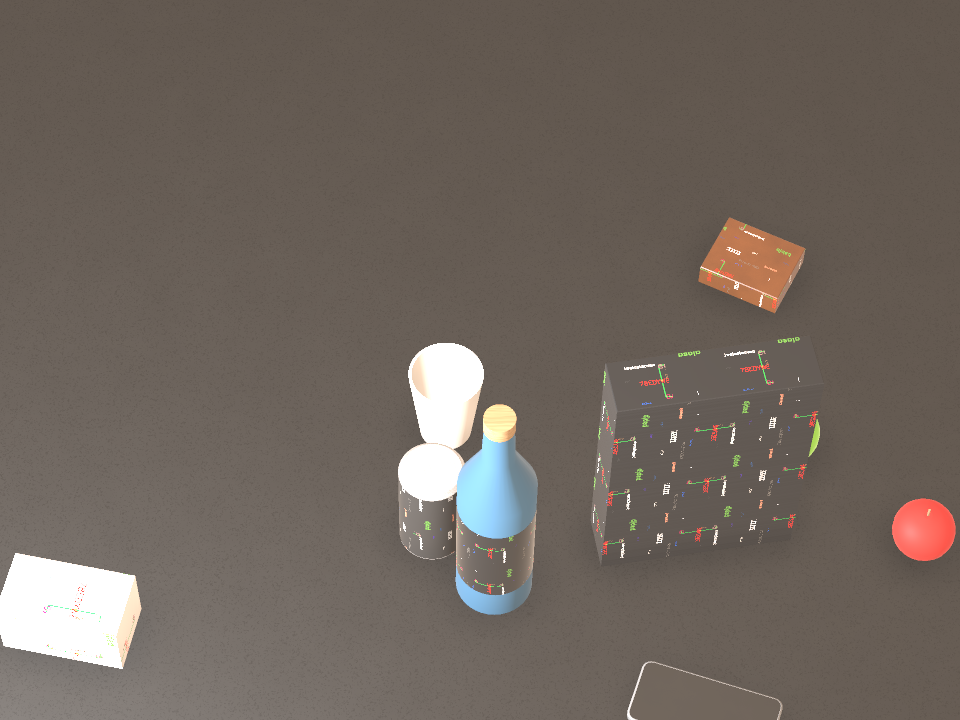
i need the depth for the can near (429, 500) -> 2.6 m.
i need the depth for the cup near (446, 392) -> 2.8 m.
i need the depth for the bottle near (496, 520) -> 2.5 m.
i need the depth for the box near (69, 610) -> 2.6 m.
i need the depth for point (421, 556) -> 2.7 m.
